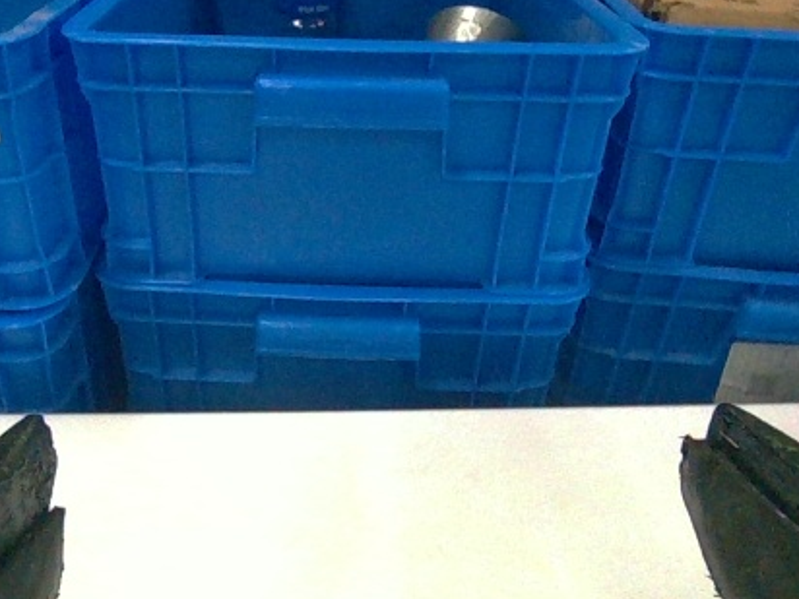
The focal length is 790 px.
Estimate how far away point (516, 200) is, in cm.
46.2
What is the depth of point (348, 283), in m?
0.495
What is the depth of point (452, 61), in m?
0.410
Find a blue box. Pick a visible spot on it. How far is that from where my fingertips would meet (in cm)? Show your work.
Where the fingertips would meet: pixel (382, 426), depth ≈ 10.0 cm
Blue box: pixel (383, 156), depth ≈ 44.4 cm
Forward = object depth - fingertip depth = 44.4 - 10.0 = 34.4 cm
Right of the fingertips ≈ 3.0 cm
Down from the fingertips ≈ -7.5 cm
Total distance = sqrt(forward^2 + right^2 + down^2) = sqrt(34.4^2 + 3.0^2 + (-7.5)^2) = 35.3 cm
